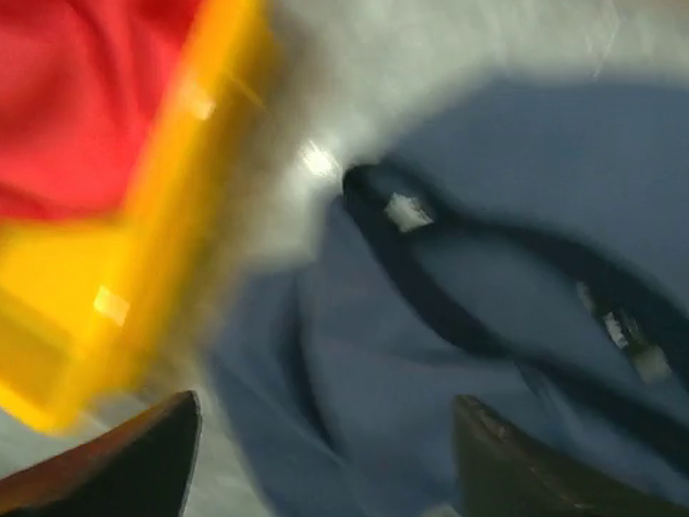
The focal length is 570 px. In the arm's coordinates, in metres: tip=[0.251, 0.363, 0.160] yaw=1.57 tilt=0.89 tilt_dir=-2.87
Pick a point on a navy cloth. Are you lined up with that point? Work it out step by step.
Navy cloth: pixel (335, 380)
Where the gripper would land if it went straight down: (395, 379)
Gap right in the picture ≈ -0.026 m
Gap up in the picture ≈ -0.001 m
Picture right, in the arm's axes = (cos(yaw), sin(yaw)) = (cos(1.57), sin(1.57)) = (0.001, 1.000)
Picture up, in the arm's axes = (-sin(yaw), cos(yaw)) = (-1.000, 0.001)
Move = gap right × picture right + gap up × picture up = -0.026 × (0.001, 1.000) + (-0.001) × (-1.000, 0.001) = (0.001, -0.026) m
New position = tip + move = (0.251, 0.363) + (0.001, -0.026) = (0.252, 0.337) m
Length of the move = √(0.001² + (-0.026)²) = 0.026 m
Lined up (within 0.02 m)? 0.026 ≥ 0.02, so no
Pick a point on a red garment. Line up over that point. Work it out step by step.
Red garment: pixel (13, 103)
Where the gripper would land if it went straight down: (395, 379)
Gap right in the picture ≈ -0.190 m
Gap up in the picture ≈ 0.131 m
Picture right, in the arm's axes = (cos(yaw), sin(yaw)) = (cos(1.57), sin(1.57)) = (0.001, 1.000)
Picture up, in the arm's axes = (-sin(yaw), cos(yaw)) = (-1.000, 0.001)
Move = gap right × picture right + gap up × picture up = -0.190 × (0.001, 1.000) + 0.131 × (-1.000, 0.001) = (-0.131, -0.190) m
New position = tip + move = (0.251, 0.363) + (-0.131, -0.190) = (0.120, 0.173) m
Length of the move = √((-0.131)² + (-0.190)²) = 0.231 m
Already lined up (within 0.02 m)? 0.231 ≥ 0.02, so no
